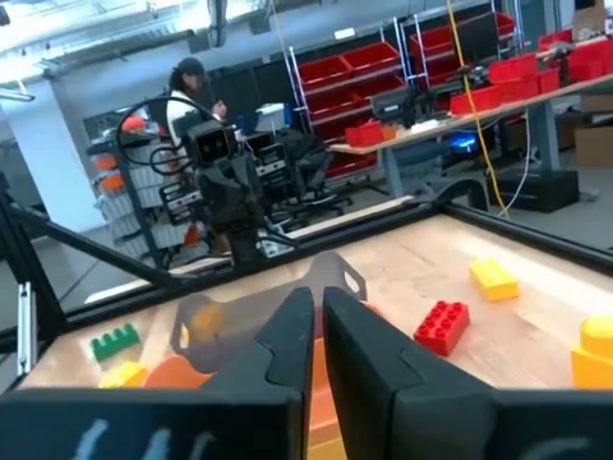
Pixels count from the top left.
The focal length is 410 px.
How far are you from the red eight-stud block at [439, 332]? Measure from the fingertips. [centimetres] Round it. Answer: Roughly 31 centimetres.
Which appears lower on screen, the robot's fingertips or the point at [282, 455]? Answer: In the frame, the point at [282, 455] appears lower than the robot's fingertips.
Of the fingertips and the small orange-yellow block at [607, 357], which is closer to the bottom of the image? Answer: The small orange-yellow block at [607, 357] is nearer the bottom of the image than the fingertips.
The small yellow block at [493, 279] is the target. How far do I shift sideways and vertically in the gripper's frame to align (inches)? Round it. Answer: It's 9 inches right and 6 inches down in the gripper's frame.
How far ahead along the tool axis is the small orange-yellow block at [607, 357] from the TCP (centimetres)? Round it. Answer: The small orange-yellow block at [607, 357]: 13 centimetres.
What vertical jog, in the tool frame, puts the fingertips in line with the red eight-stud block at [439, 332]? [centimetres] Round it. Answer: Shift 16 centimetres down.
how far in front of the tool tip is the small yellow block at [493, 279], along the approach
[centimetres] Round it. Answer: Approximately 31 centimetres.
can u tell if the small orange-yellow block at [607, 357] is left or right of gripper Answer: Right, I think.
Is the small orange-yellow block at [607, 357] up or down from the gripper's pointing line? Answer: The gripper should go down.
